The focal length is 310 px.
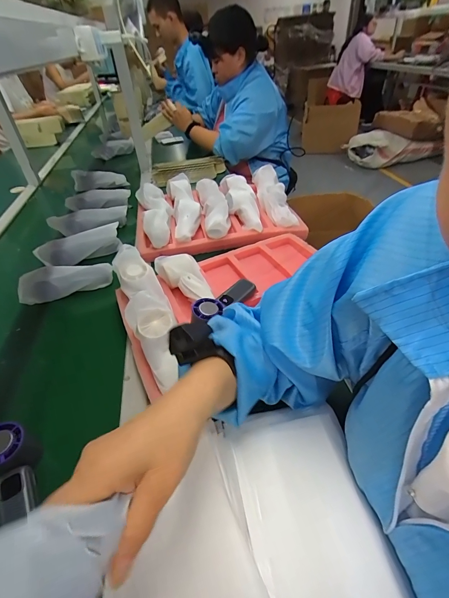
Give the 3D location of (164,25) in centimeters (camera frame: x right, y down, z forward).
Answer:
(-30.7, -139.3, 158.2)

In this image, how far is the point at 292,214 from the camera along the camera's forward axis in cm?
78.7

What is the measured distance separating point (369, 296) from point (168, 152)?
1460 mm

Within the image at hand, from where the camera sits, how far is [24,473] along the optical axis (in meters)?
0.368

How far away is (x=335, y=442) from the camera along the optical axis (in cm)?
36.5

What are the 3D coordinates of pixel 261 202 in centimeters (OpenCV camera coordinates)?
(9.9, -26.1, 84.0)

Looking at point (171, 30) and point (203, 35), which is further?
point (171, 30)

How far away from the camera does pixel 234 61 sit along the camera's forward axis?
3.863 ft

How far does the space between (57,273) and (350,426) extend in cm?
59.7

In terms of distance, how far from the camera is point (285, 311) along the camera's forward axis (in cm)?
32.3

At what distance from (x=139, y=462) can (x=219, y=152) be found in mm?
1261

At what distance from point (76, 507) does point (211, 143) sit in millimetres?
1336

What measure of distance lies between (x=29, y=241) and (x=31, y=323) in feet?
1.143

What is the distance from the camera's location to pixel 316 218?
145.3cm

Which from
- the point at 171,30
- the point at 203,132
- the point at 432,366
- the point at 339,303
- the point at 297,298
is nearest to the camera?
the point at 432,366

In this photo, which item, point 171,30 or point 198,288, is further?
point 171,30

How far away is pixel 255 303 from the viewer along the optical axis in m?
0.583

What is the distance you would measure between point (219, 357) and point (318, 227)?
4.276 feet

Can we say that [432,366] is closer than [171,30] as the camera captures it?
Yes

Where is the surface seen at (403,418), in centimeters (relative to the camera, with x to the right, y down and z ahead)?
(13.9, 9.3, 24.1)

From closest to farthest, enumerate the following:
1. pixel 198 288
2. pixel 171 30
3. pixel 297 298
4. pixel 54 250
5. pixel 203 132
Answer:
pixel 297 298, pixel 198 288, pixel 54 250, pixel 203 132, pixel 171 30

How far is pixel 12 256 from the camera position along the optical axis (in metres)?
0.802

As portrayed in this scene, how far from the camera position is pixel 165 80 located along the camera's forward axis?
1829 mm
